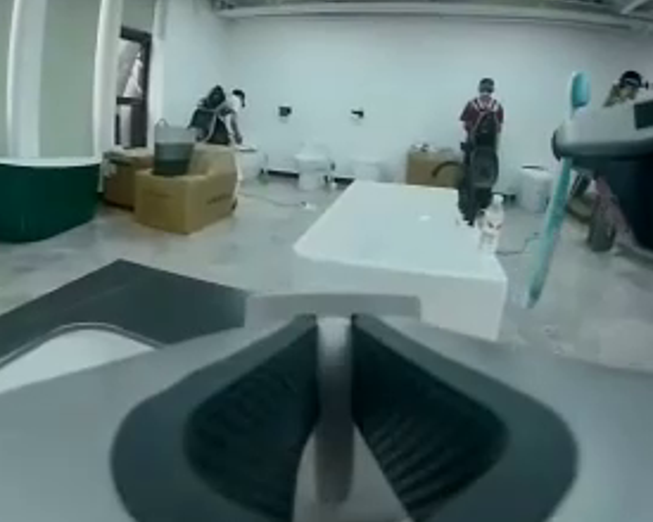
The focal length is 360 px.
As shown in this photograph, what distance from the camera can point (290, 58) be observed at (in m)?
4.53

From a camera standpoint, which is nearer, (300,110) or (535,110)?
(535,110)

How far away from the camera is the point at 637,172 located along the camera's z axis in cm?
19.0

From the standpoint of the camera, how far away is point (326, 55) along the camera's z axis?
4.39 m

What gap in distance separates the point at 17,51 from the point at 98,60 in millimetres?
944

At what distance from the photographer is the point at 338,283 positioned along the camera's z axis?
1.25 metres

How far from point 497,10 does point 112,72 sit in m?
4.69

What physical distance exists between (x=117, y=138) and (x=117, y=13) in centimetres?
150.5

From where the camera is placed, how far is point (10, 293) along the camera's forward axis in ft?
5.56

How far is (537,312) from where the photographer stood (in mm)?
2018

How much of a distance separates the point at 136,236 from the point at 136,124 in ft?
7.27

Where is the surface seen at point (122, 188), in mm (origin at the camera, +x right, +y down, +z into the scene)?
(-1912, -582, 3055)

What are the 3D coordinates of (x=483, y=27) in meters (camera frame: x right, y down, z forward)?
(2.088, -2.888, 3.691)

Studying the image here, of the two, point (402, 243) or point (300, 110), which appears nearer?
point (402, 243)

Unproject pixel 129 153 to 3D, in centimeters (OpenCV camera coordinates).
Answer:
(-190.7, -93.8, 307.3)

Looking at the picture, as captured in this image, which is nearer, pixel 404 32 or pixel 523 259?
pixel 523 259

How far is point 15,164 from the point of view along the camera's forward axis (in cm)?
190.3

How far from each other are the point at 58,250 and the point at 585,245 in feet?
14.08

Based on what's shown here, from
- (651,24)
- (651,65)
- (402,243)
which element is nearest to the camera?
(402,243)

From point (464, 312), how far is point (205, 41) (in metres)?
4.97

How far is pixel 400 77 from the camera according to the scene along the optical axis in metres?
4.24

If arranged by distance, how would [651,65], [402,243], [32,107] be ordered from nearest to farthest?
[402,243]
[32,107]
[651,65]

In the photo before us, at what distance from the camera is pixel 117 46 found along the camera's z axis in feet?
9.97
